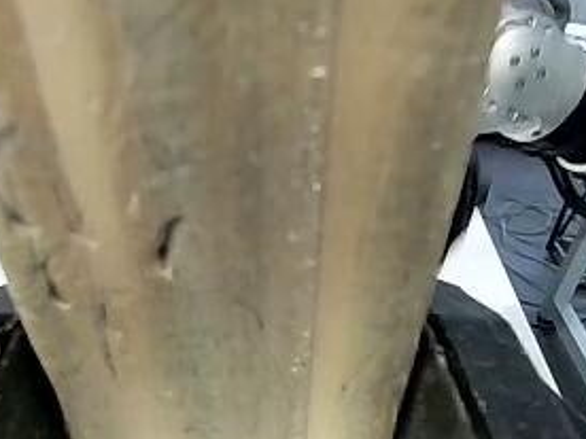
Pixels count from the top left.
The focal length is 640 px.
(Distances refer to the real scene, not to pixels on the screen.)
Quick check: how far is the point at (274, 395) from the point at (466, 117)? Answer: 3.3 centimetres
What distance is the point at (550, 104) from the camera at? Answer: 36.4 centimetres
How far away from the viewer does the point at (47, 196) sit? Answer: 5.4 centimetres
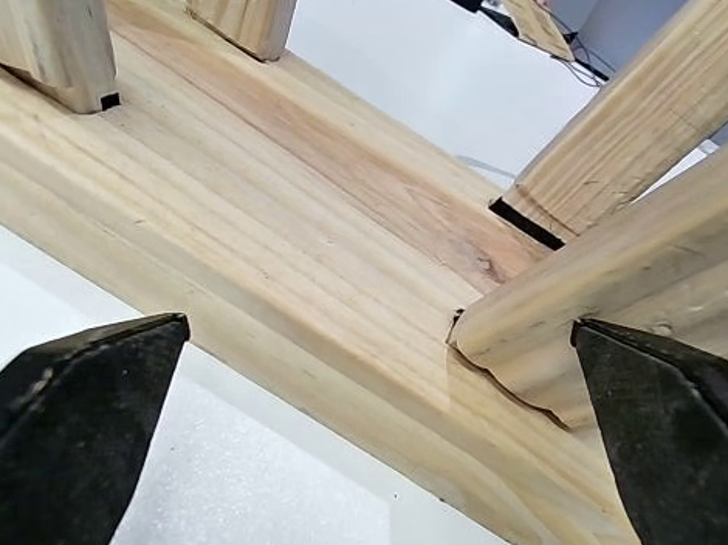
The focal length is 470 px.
Quick check: how far is the point at (127, 226) from the point at (42, 166)? Answer: 2.6 centimetres
What distance is the point at (42, 166) from the camera at? Answer: 12.3 centimetres
How far away from the viewer does the point at (175, 234) sit? Answer: 12.1 centimetres
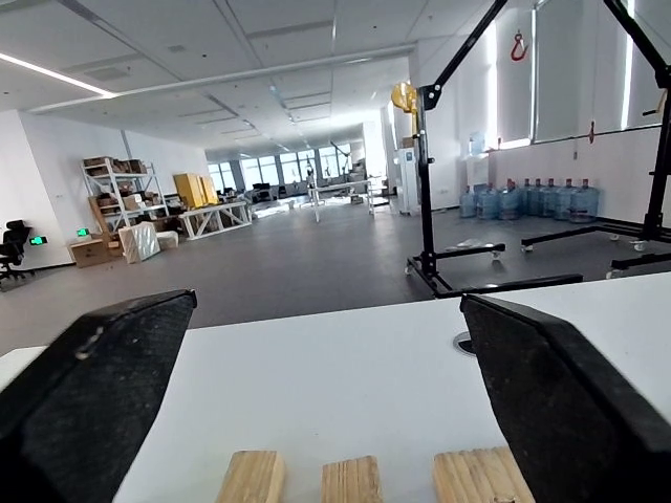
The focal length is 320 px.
Quick check: how far is the point at (322, 355) from the point at (318, 469)? Answer: 15.1 centimetres
What distance is the point at (408, 436) from the camera at? Answer: 24.9 centimetres
How far away from the viewer does the point at (322, 355) sit? Answer: 37.6 centimetres
